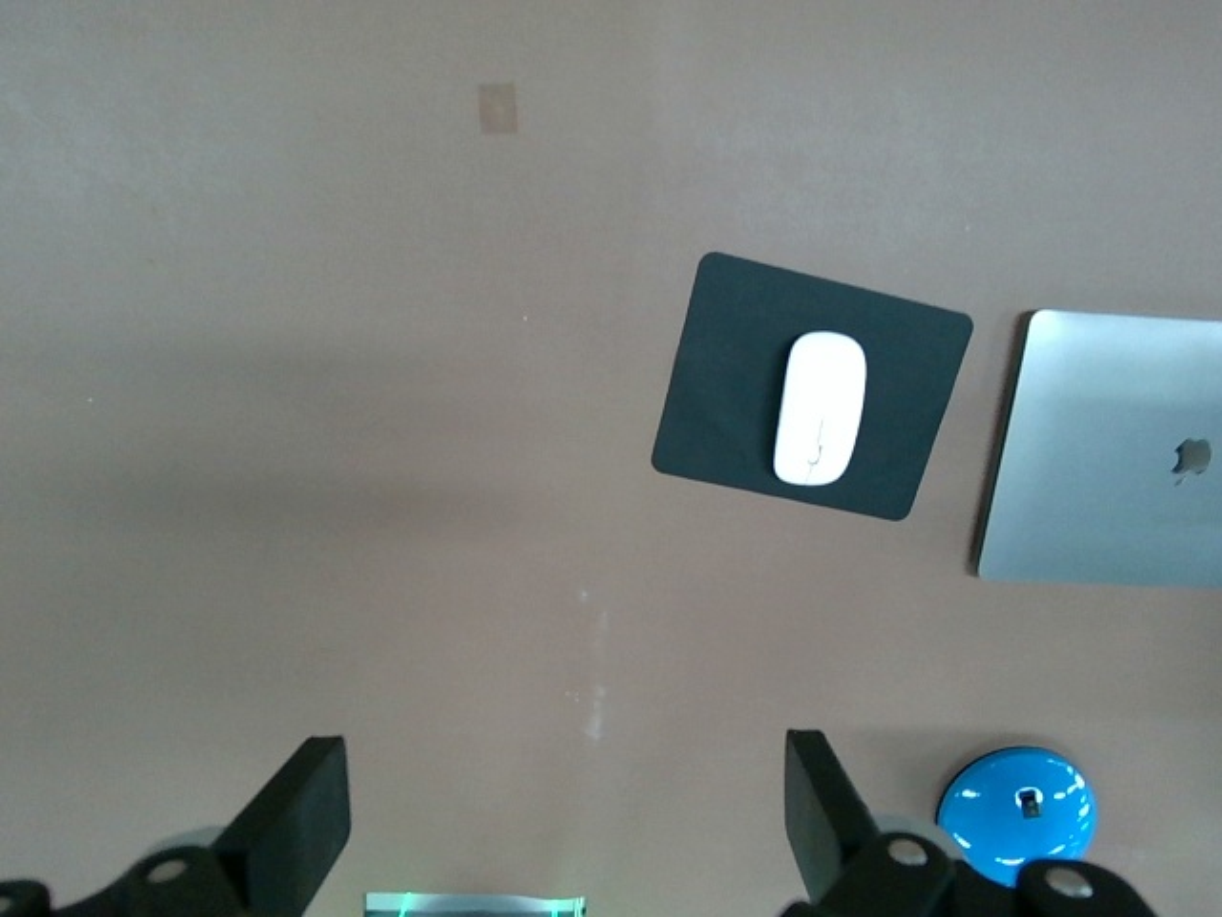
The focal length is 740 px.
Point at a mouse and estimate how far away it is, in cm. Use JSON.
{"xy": [825, 371], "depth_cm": 52.1}
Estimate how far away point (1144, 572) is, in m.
0.59
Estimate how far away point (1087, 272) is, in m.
0.53
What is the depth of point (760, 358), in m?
0.54
